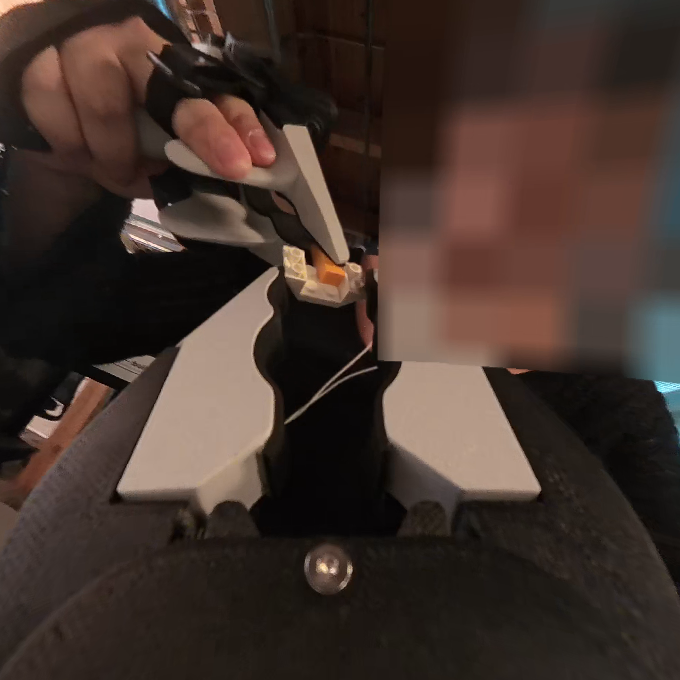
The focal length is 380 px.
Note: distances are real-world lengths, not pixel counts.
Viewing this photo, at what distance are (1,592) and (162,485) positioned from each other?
0.072ft

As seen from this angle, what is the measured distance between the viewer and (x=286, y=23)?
2438 millimetres

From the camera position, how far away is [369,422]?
15.26 inches

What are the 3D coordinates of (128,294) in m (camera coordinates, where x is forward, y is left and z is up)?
(0.358, 0.203, 0.045)

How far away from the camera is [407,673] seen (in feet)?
0.148

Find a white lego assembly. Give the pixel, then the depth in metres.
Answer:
[317, 287], 0.141 metres

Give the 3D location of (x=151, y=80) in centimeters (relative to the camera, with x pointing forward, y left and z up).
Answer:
(13.8, 7.4, 10.2)

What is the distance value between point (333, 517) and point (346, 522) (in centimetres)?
1.3

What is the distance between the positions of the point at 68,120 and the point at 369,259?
217 millimetres

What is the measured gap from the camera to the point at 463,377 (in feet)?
0.287

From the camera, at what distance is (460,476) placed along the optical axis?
6.8cm

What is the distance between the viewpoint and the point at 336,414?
392 millimetres

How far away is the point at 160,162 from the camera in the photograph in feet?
0.576

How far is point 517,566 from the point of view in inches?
2.12

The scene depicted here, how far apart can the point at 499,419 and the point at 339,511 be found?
12.62 inches
